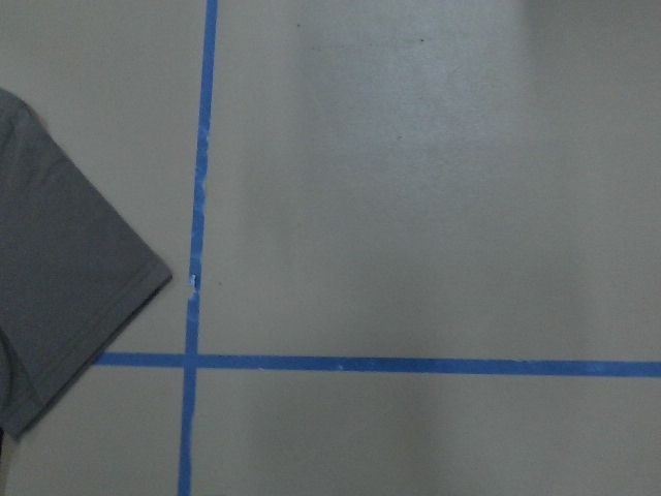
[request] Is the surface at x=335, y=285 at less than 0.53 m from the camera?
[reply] Yes.
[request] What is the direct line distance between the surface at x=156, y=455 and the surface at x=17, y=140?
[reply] 0.290 m.
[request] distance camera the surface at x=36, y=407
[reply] 0.368 m.
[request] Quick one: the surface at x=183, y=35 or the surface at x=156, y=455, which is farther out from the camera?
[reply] The surface at x=183, y=35.
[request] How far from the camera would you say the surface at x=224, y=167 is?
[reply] 0.377 m.
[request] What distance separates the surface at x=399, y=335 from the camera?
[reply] 0.335 m.
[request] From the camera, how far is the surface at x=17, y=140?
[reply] 0.410 m.
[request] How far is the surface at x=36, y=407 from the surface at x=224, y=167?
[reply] 0.236 m.
